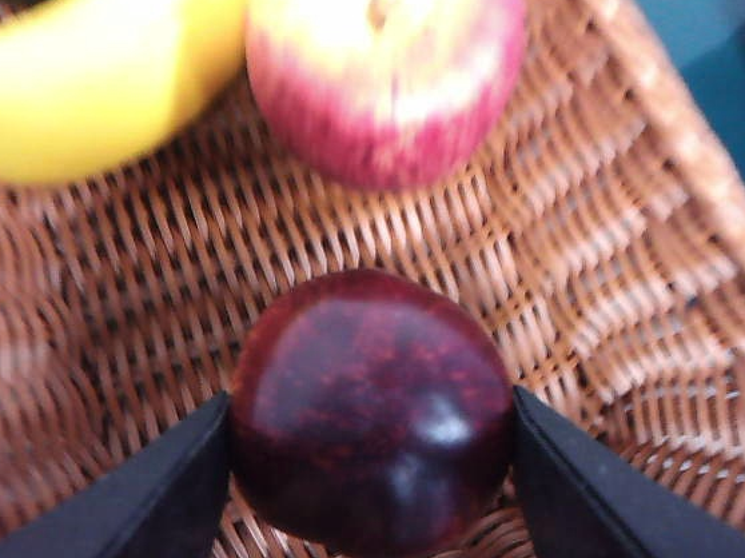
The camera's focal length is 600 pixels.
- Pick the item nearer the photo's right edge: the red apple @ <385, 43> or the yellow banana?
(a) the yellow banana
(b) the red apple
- (b)
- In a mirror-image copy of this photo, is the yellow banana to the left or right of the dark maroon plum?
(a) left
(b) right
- (b)
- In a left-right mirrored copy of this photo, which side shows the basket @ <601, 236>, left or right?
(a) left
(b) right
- (a)
